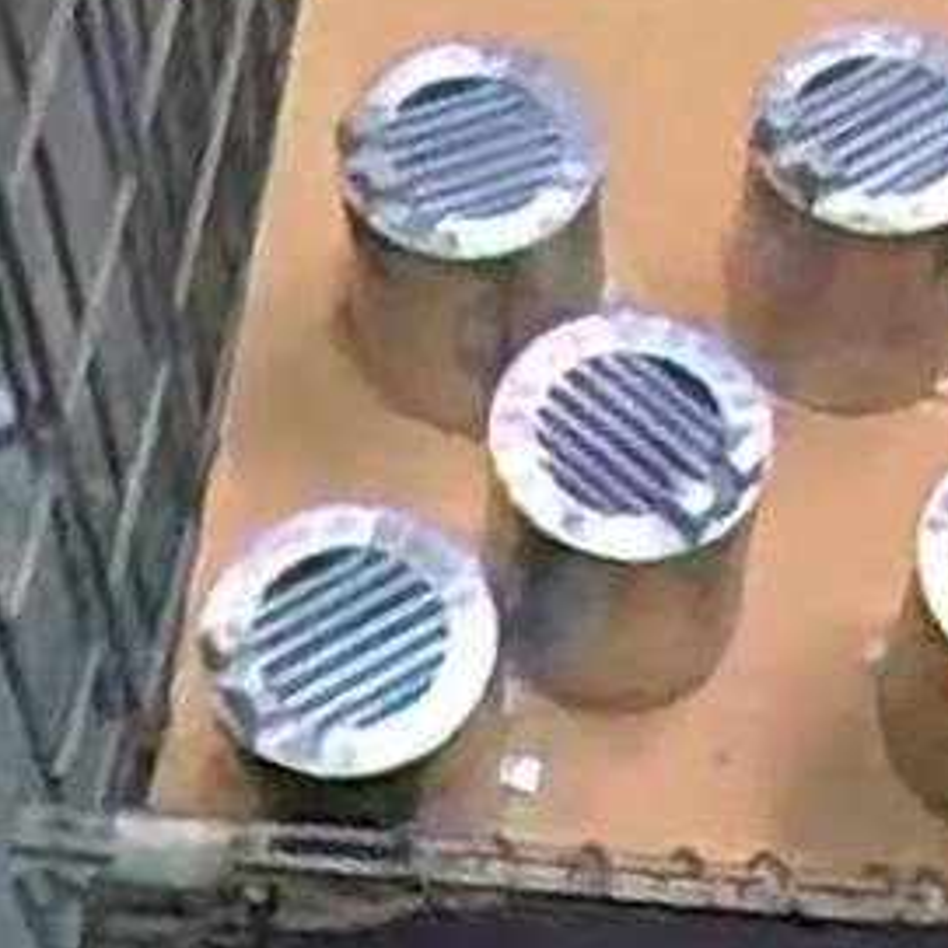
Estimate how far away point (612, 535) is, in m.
0.864
